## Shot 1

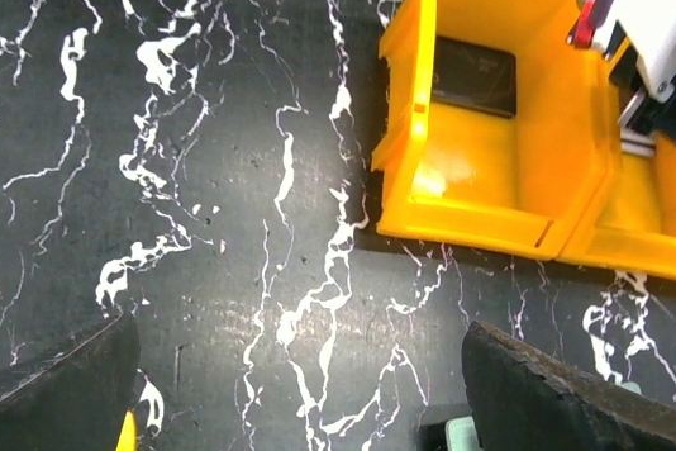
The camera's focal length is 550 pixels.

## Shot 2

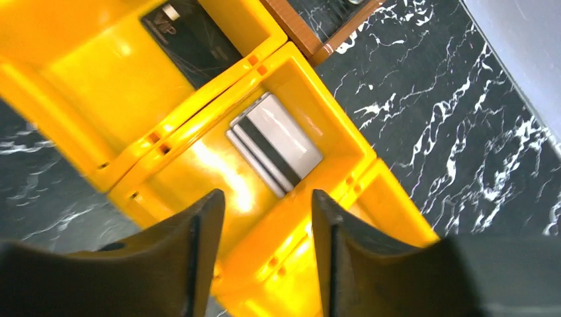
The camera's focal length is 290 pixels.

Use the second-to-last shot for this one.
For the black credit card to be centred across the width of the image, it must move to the left.
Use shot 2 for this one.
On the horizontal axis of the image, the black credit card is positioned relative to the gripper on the left.
